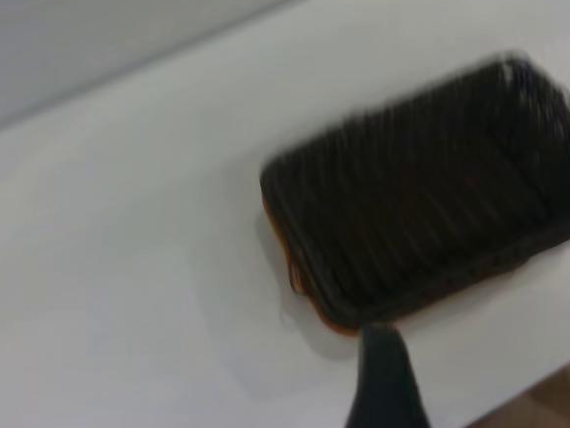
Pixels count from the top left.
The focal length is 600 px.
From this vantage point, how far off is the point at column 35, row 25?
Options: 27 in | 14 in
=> 27 in
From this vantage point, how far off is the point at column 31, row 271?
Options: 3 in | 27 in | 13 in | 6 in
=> 27 in
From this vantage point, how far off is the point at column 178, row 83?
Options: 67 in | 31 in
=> 31 in
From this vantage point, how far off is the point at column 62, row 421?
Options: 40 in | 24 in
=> 24 in
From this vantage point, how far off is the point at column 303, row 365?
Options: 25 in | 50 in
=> 25 in
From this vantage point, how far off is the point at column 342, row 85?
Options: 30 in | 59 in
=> 30 in
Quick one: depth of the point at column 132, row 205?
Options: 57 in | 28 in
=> 28 in
